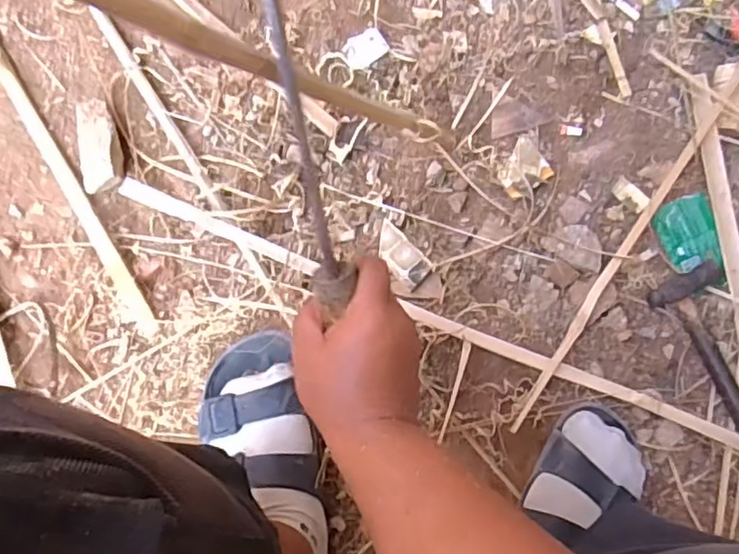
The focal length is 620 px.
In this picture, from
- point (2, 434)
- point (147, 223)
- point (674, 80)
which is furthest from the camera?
point (147, 223)

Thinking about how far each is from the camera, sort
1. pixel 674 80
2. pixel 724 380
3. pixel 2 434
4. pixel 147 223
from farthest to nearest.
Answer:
pixel 147 223, pixel 674 80, pixel 724 380, pixel 2 434

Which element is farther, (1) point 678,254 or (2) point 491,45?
(2) point 491,45

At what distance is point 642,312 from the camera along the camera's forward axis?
620mm

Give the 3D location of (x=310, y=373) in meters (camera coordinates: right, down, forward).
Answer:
(-0.037, 0.063, 0.413)

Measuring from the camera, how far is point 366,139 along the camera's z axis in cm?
69.6

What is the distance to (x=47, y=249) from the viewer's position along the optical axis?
0.730m

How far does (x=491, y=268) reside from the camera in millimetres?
641

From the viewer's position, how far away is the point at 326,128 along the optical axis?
0.690 metres

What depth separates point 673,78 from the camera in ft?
2.086

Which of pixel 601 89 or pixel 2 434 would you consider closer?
pixel 2 434

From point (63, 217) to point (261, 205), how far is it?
0.223 metres

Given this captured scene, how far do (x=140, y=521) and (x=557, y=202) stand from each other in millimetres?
511

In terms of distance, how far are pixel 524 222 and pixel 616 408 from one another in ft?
0.692

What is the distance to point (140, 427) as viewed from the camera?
2.193 feet

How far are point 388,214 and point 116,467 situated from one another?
0.426 metres

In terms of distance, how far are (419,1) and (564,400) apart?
1.563 feet

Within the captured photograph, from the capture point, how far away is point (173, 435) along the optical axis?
0.668 metres

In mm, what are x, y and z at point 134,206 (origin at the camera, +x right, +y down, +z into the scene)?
(-251, -76, 713)

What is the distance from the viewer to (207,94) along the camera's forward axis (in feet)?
2.363

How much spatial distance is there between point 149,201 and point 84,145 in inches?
3.60

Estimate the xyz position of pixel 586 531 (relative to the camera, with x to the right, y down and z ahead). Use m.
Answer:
(0.181, 0.212, 0.498)
